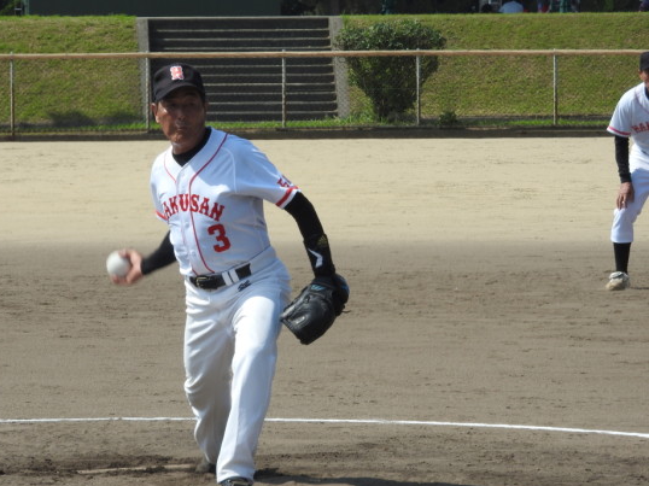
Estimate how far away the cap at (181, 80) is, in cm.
1773.0
